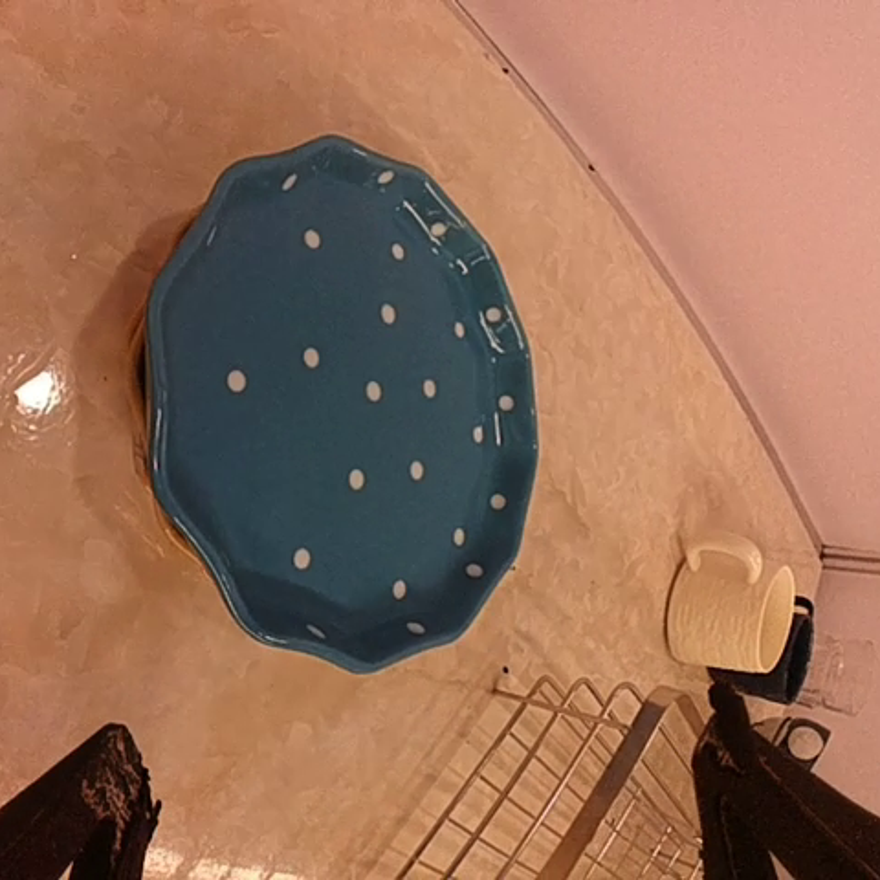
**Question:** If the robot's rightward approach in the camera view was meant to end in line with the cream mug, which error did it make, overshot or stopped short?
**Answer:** stopped short

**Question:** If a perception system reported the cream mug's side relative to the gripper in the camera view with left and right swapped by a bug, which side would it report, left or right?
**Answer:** left

